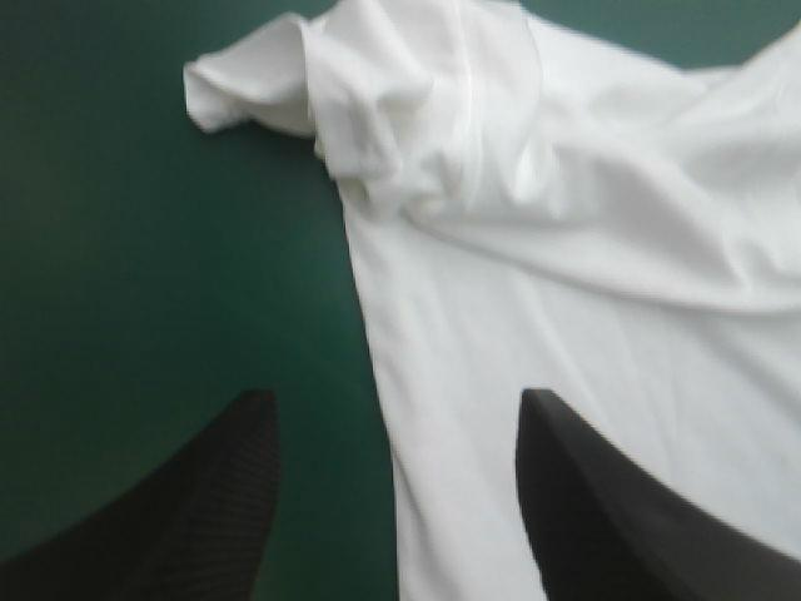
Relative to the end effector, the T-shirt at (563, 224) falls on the right.
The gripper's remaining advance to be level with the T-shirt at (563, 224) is 168 mm.
